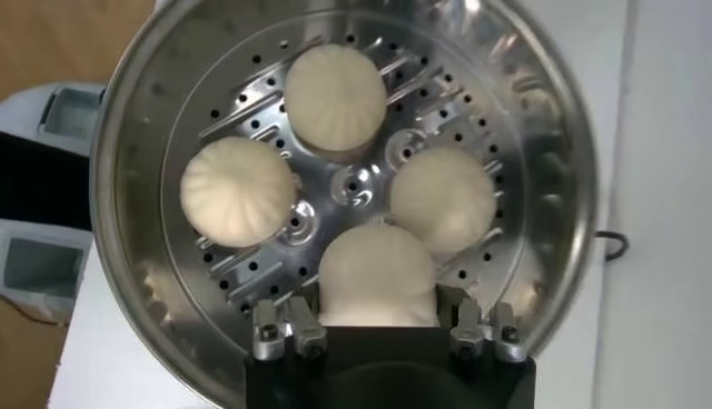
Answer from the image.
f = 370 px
estimated depth of the steamer near <555, 210> (inches): 9
pixel <263, 159> depth (inches): 9
pixel <165, 246> camera range (inches): 10
depth order pixel <567, 297> vs pixel <231, 267> - farther: pixel <231, 267>
depth of pixel <673, 116> (inches): 18
pixel <344, 56> depth estimate (inches): 10
